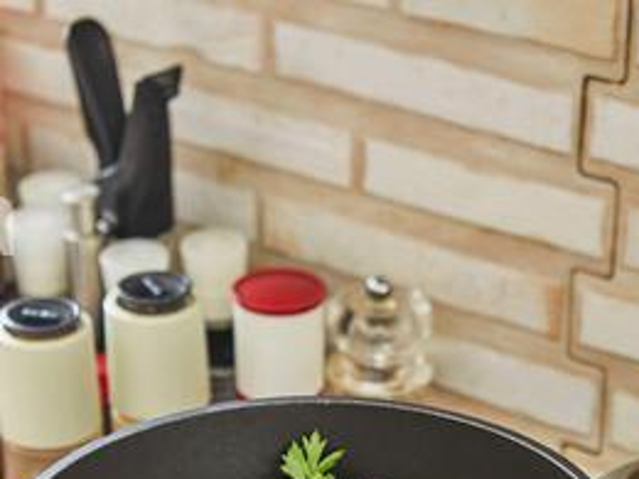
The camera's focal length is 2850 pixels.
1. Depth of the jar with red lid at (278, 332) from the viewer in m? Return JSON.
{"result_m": 1.6}
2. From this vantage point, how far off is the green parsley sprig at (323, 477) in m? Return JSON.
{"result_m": 1.4}
